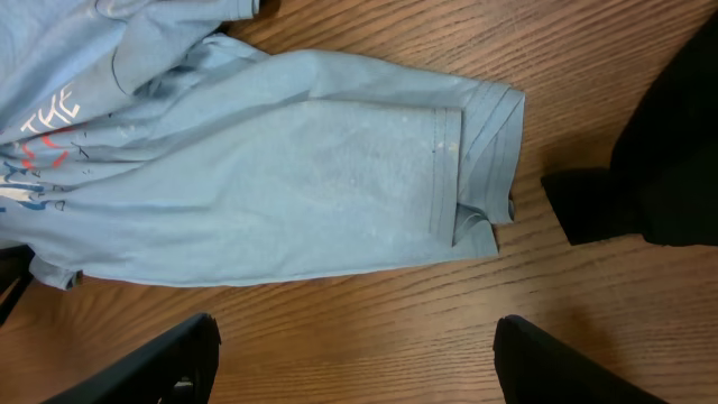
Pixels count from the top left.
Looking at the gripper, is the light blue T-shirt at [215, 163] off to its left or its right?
I'd say left.
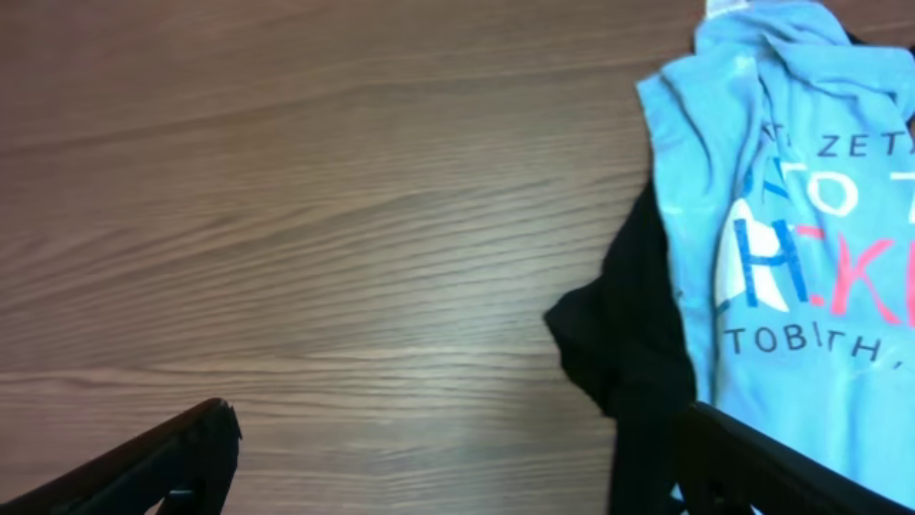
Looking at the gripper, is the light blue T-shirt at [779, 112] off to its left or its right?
I'd say right.
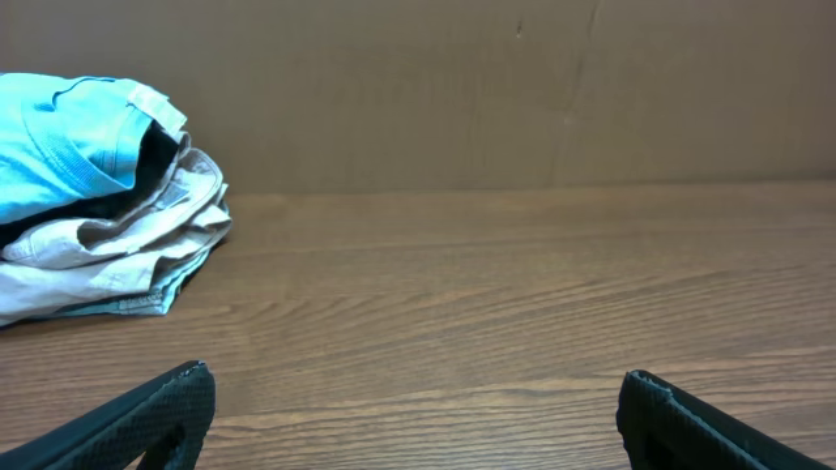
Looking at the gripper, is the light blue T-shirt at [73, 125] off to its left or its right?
I'd say left.
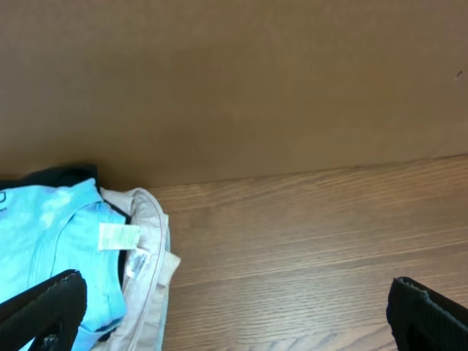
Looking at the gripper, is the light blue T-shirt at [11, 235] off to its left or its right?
I'd say left.
